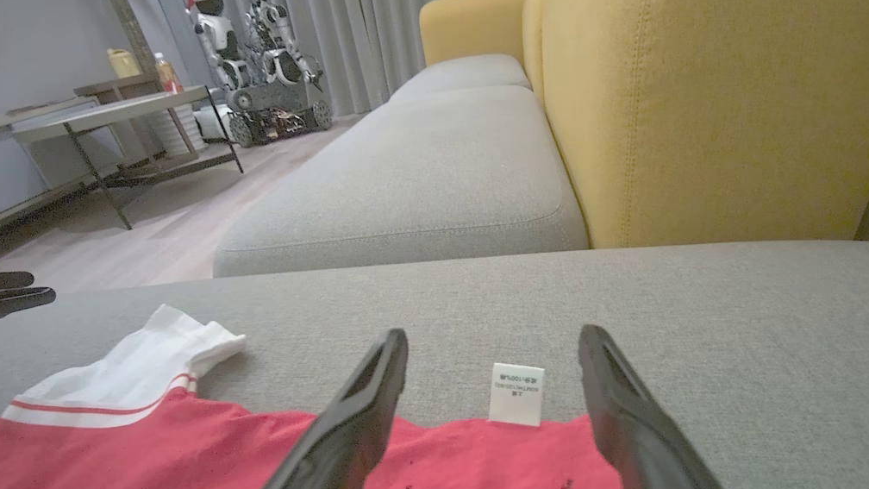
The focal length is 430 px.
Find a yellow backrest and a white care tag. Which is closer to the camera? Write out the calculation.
Yellow backrest: pixel (711, 100), depth ~ 41.6 cm
White care tag: pixel (516, 393), depth ~ 21.6 cm
Depths: 21.6 < 41.6
Answer: white care tag
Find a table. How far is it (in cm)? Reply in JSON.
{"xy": [110, 111], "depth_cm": 162.8}
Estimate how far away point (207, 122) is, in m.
3.047
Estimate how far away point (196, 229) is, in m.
1.676
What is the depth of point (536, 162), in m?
0.709
